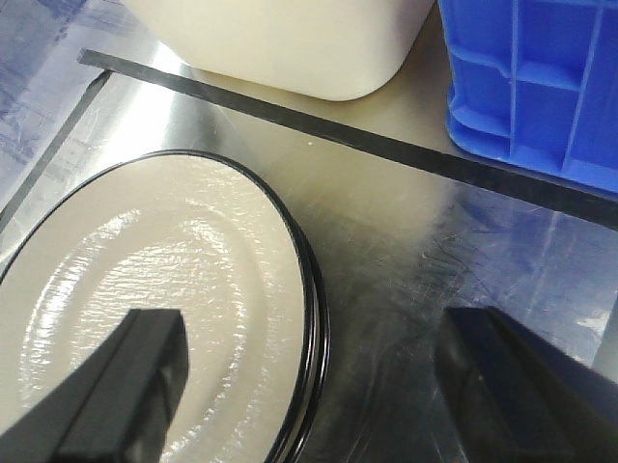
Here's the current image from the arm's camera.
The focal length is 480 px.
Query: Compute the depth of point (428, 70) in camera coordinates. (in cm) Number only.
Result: 34.1
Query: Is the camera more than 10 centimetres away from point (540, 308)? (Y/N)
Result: Y
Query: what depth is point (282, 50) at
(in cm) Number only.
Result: 32.5
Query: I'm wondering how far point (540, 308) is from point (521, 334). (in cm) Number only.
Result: 18.2
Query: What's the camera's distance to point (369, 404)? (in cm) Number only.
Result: 26.4
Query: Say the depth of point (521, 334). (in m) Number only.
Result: 0.095
